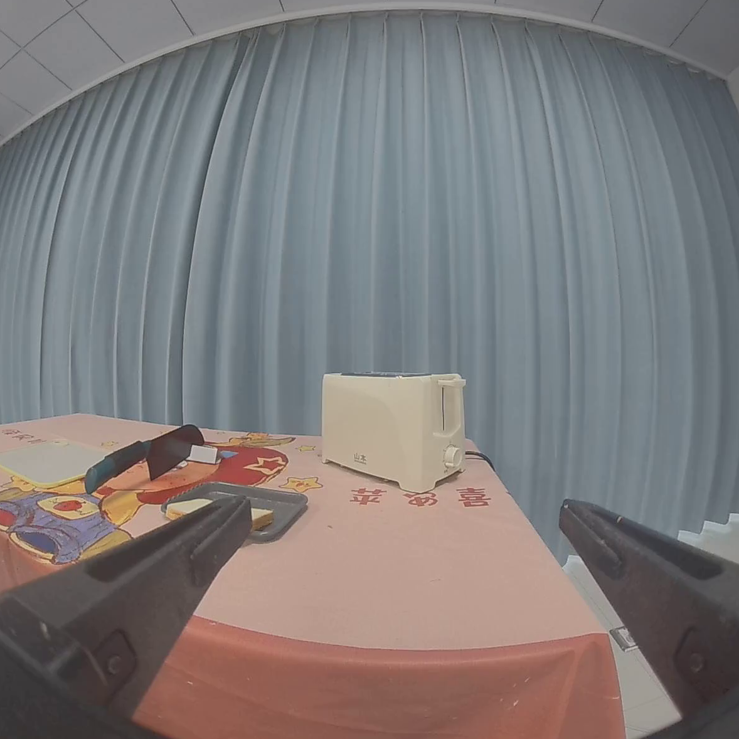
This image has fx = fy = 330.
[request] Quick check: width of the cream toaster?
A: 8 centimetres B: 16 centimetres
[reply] B
